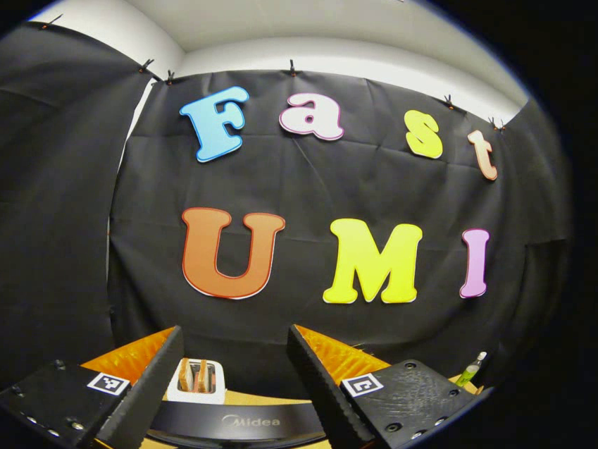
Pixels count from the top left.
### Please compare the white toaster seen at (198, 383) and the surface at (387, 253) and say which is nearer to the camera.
The white toaster seen at (198, 383)

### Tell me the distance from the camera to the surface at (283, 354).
About 59 cm

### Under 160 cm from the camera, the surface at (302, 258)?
Yes

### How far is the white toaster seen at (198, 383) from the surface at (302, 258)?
About 47 cm

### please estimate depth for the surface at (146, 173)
About 59 cm

